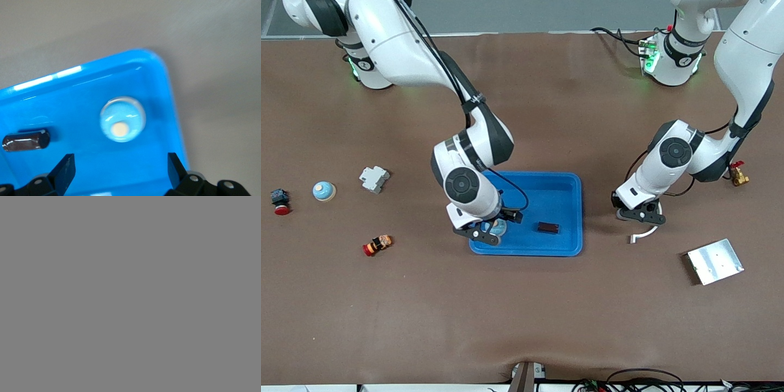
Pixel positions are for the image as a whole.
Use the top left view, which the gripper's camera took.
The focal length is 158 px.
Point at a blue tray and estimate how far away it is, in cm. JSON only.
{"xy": [85, 85], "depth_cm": 23.4}
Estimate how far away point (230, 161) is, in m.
0.25
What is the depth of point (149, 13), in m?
0.20
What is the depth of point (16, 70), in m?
0.24
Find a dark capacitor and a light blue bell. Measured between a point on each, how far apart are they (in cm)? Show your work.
Dark capacitor: pixel (26, 140), depth ≈ 24.0 cm
Light blue bell: pixel (122, 119), depth ≈ 20.4 cm
Gap in the image plane ≈ 15.4 cm
Depth gap = 24.0 − 20.4 = 3.6 cm
Distance = √(gap in the image plane² + depth gap²) = √(15.4² + 3.6²) = 15.8 cm
